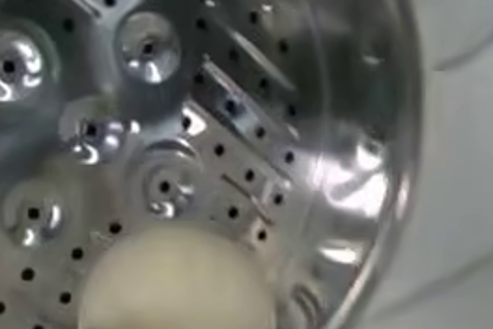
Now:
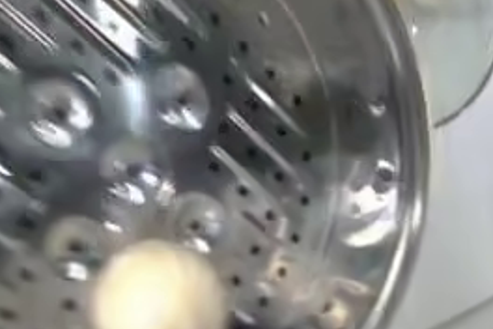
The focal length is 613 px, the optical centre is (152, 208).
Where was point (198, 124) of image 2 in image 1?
[170, 76]
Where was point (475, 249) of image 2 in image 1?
[489, 196]
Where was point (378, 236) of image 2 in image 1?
[365, 202]
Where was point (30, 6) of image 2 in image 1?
out of view
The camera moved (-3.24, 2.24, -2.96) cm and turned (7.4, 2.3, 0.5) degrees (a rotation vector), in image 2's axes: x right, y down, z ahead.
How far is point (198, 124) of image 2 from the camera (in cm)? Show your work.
In image 1: (170, 76)
Lens distortion: small
Corrected for the turn = (170, 76) rotated by (-7.4, -2.3, -0.5) degrees = (144, 157)
Parallax in x = 144 - 198 = -54 px
Pixels from centre = 144 - 152 = -8 px
Depth = (focal length * move right - pixels from centre * move ahead) / parallax = (613 * (-3.24) - (-8) * (-2.96)) / (-54) = (-1986.12 - 23.68) / (-54) = -2009.8 / (-54) = 37.2 cm
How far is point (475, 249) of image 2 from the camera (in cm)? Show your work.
In image 1: (489, 196)
Lens distortion: small
Corrected for the turn = (489, 196) rotated by (-7.4, -2.3, -0.5) degrees = (460, 272)
Parallax in y = 272 - 249 = 23 px
Pixels from centre = 272 - 208 = 64 px
Depth = (focal length * move down - pixels from centre * move ahead) / parallax = (613 * 2.24 - 64 * (-2.96)) / 23 = (1373.12 - (-189.44)) / 23 = 1562.56 / 23 = 67.9 cm
